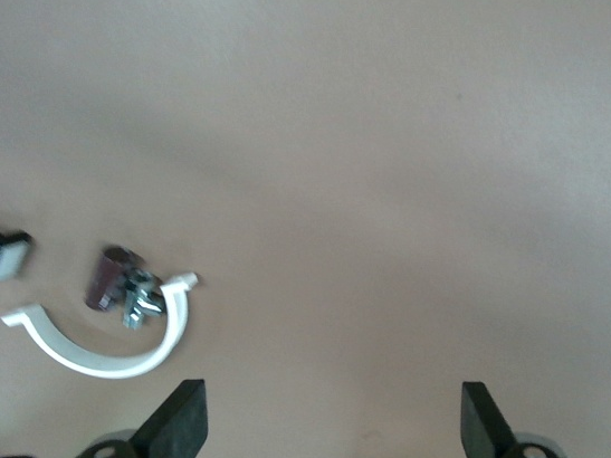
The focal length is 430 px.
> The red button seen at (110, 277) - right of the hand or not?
No.
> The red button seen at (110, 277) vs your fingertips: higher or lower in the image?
Higher.
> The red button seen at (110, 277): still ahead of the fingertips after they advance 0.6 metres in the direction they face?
No.
